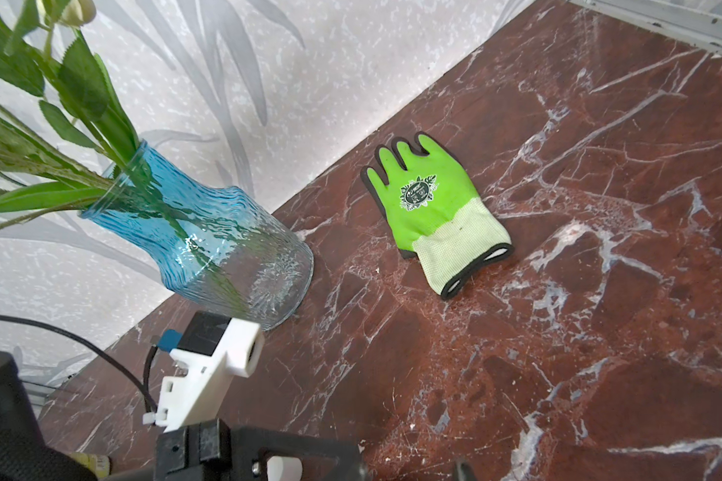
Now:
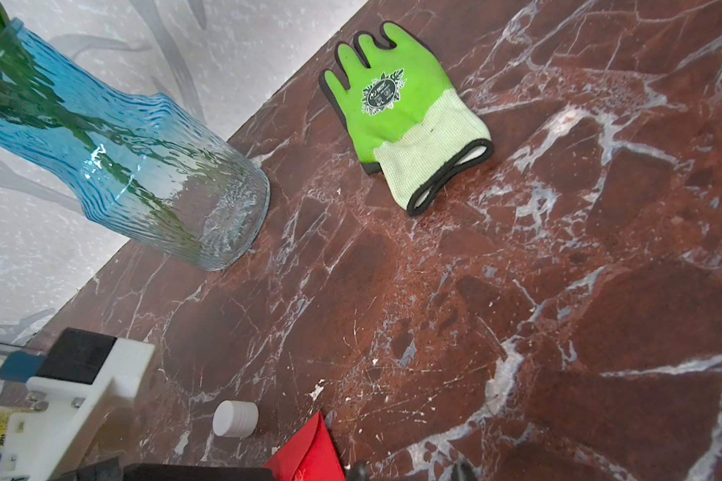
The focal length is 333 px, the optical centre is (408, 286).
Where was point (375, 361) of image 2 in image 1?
[412, 426]
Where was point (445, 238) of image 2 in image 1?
[473, 321]
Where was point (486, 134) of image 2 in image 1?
[507, 237]
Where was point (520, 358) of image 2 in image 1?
[540, 432]
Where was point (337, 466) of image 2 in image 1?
out of view
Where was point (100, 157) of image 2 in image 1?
[187, 240]
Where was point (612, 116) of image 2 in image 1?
[609, 233]
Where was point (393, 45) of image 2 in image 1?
[426, 153]
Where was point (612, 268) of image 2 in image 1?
[614, 360]
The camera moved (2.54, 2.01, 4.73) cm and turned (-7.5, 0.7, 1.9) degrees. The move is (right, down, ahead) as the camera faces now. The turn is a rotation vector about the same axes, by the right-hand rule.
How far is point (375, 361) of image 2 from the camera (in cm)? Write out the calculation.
In image 1: (412, 426)
Lens distortion: small, but non-square pixels can throw off triangulation
Depth by eye ≈ 22.4 cm
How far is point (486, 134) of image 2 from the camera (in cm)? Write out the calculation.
In image 1: (507, 237)
Lens distortion: small, but non-square pixels can throw off triangulation
Depth by eye ≈ 22.6 cm
